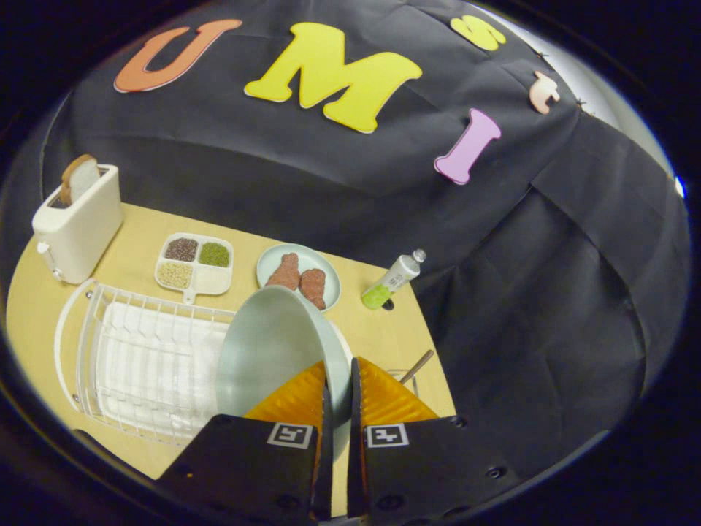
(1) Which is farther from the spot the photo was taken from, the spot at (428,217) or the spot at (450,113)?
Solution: spot at (428,217)
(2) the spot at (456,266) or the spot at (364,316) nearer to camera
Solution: spot at (364,316)
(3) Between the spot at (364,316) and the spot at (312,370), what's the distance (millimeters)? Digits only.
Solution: 470
